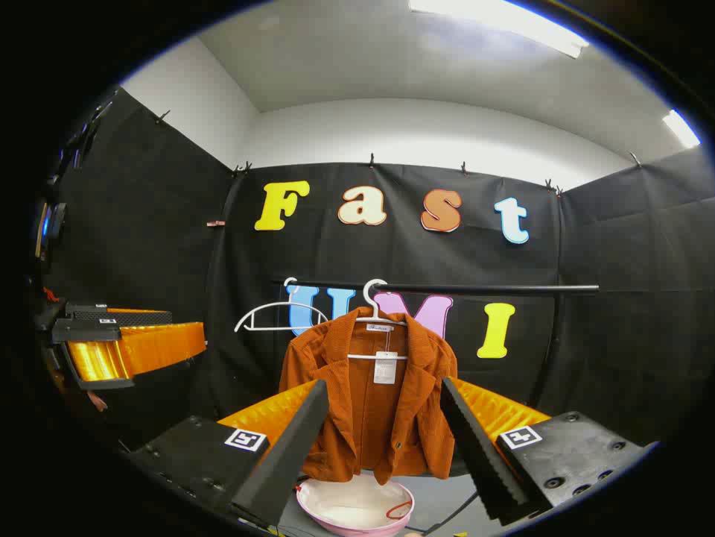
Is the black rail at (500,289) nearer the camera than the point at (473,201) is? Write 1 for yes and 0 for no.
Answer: 1
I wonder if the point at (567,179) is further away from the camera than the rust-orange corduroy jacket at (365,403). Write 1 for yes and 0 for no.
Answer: 1
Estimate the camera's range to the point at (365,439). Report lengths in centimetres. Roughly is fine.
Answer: 45 centimetres
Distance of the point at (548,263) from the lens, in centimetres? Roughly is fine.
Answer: 93 centimetres
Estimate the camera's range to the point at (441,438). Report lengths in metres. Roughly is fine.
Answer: 0.43 metres
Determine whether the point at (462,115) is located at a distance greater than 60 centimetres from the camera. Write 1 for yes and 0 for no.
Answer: 1
